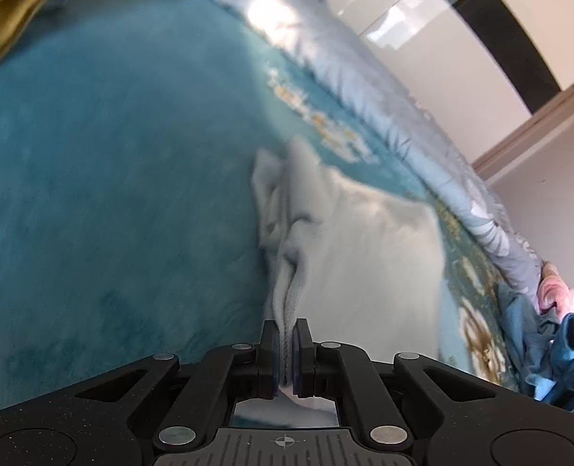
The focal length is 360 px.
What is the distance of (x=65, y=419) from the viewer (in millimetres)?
56

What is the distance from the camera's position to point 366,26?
165.2 centimetres

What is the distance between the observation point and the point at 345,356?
97 mm

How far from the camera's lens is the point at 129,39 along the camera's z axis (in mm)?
282

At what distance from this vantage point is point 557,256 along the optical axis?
2189mm

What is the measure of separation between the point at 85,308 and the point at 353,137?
50.6 centimetres

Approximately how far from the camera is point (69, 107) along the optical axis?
185 mm

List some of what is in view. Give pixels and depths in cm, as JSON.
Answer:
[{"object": "crumpled dark-blue cloth", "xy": [565, 351], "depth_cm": 40.0}]

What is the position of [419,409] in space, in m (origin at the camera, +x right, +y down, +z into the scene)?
(0.032, 0.041, 0.073)

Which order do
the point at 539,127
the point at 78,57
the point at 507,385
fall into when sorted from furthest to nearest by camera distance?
the point at 539,127
the point at 507,385
the point at 78,57

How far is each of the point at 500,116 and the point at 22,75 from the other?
2.269 m

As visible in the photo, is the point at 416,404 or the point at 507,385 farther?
the point at 507,385

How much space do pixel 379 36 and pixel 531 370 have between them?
1.783 metres

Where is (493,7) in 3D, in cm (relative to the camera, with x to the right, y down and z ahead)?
(112.5, -125.0, 142.1)

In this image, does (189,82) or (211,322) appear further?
(189,82)

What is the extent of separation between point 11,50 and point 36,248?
0.162 metres

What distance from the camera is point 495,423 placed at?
5.7 cm

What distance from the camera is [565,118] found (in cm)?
277.5
